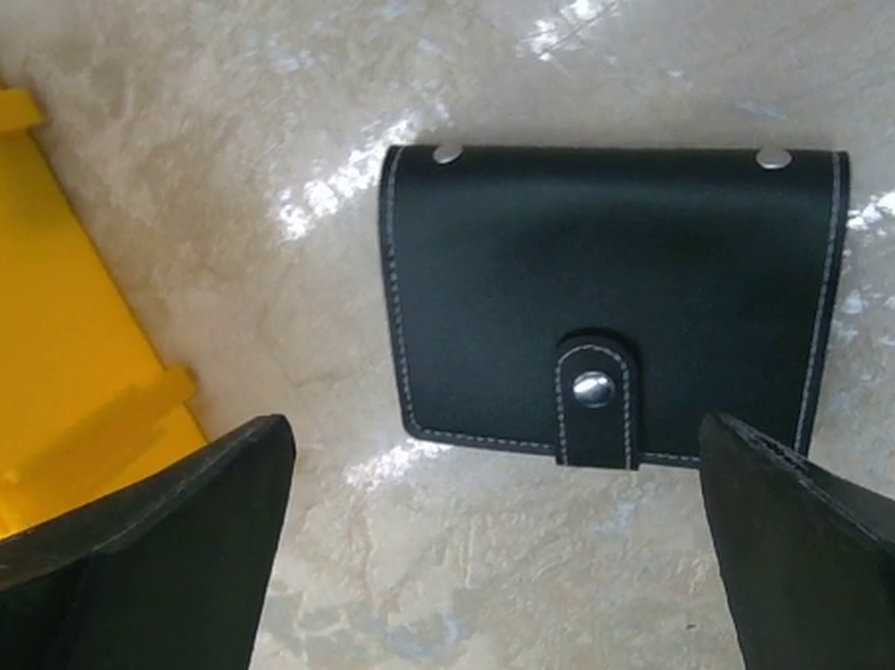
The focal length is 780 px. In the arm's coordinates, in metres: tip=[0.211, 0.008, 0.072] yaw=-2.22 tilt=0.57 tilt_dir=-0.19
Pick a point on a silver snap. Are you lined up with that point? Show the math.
Silver snap: at (592, 387)
Going straight down, the gripper lands at: (544, 352)
Error right in the image ≈ 0.012 m
Error up in the image ≈ -0.006 m
Image right, in the arm's axes = (cos(yaw), sin(yaw)) = (cos(-2.22), sin(-2.22)) = (-0.605, -0.797)
Image up, in the arm's axes = (-sin(yaw), cos(yaw)) = (0.797, -0.605)
Move = error right × image right + error up × image up = 0.012 × (-0.605, -0.797) + (-0.006) × (0.797, -0.605) = (-0.012, -0.006) m
Target = tip + move = (0.211, 0.008) + (-0.012, -0.006) = (0.199, 0.002) m
Length of the move = √((-0.012)² + (-0.006)²) = 0.013 m
Lined up (within 0.02 m)? 0.013 < 0.02, so yes
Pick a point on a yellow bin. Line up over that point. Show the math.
Yellow bin: at (14, 393)
Going straight down, the gripper lands at: (544, 352)
Error right in the image ≈ -0.122 m
Error up in the image ≈ -0.007 m
Image right, in the arm's axes = (cos(yaw), sin(yaw)) = (cos(-2.22), sin(-2.22)) = (-0.605, -0.797)
Image up, in the arm's axes = (-sin(yaw), cos(yaw)) = (0.797, -0.605)
Move = error right × image right + error up × image up = -0.122 × (-0.605, -0.797) + (-0.007) × (0.797, -0.605) = (0.068, 0.101) m
Target = tip + move = (0.211, 0.008) + (0.068, 0.101) = (0.279, 0.109) m
Length of the move = √(0.068² + 0.101²) = 0.122 m
Already lined up (within 0.02 m)? 0.122 ≥ 0.02, so no
